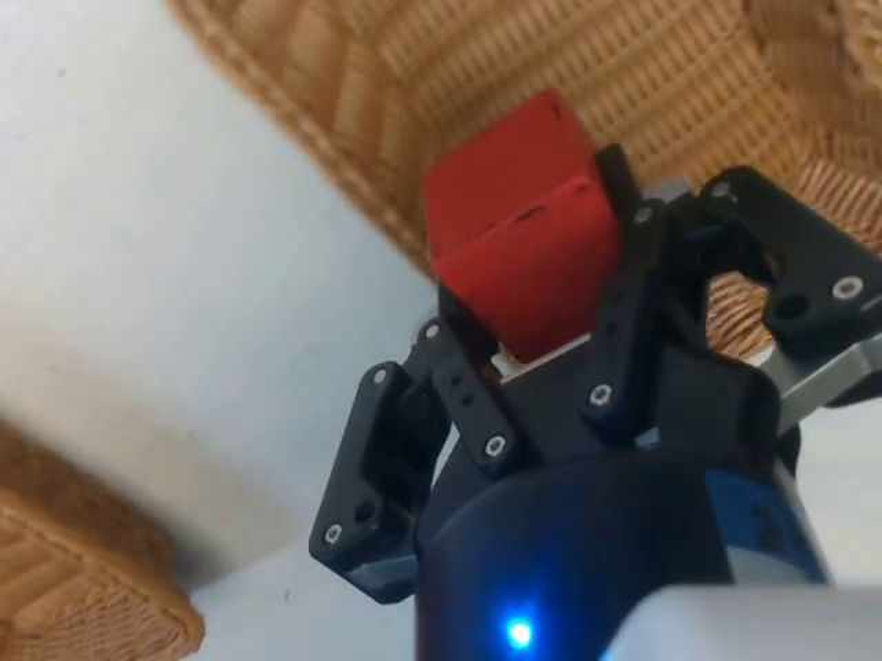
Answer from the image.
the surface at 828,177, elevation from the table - 0.020 m
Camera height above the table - 0.342 m
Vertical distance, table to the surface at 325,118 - 0.056 m
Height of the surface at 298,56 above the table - 0.044 m
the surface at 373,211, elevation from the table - 0.066 m
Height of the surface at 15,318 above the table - 0.000 m
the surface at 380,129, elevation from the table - 0.038 m
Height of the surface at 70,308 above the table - 0.000 m
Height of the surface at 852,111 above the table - 0.039 m
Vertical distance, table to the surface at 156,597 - 0.067 m
